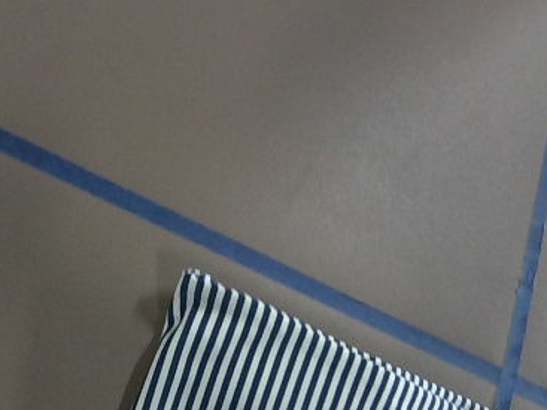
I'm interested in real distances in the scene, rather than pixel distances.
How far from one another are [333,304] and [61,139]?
156mm

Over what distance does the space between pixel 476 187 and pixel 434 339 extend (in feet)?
0.31

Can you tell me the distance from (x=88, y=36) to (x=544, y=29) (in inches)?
11.46

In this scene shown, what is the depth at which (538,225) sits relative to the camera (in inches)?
16.32

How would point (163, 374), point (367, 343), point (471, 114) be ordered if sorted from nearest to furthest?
point (163, 374) → point (367, 343) → point (471, 114)

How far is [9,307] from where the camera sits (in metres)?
0.30

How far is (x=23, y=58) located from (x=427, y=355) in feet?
0.82

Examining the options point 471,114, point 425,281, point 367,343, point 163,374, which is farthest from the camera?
point 471,114

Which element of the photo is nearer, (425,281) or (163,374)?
(163,374)

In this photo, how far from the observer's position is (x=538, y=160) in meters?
0.43

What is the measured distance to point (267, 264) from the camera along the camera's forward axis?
1.127 ft

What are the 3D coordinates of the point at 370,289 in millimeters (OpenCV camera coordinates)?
(50, 44, 361)

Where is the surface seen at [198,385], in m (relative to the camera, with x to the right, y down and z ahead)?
(-0.034, 0.082, 0.311)

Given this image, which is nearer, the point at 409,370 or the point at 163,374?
the point at 163,374

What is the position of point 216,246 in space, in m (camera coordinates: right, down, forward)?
(-0.028, 0.020, 0.337)

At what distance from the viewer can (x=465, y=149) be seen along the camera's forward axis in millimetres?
409

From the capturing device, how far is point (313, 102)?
380 mm

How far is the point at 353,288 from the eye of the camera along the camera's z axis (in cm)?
35.7

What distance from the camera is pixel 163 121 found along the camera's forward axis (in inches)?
13.66

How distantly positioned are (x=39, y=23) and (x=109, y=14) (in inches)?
1.39

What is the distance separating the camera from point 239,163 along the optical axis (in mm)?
355

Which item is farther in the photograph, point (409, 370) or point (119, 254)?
point (409, 370)

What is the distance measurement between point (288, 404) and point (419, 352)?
0.271 ft
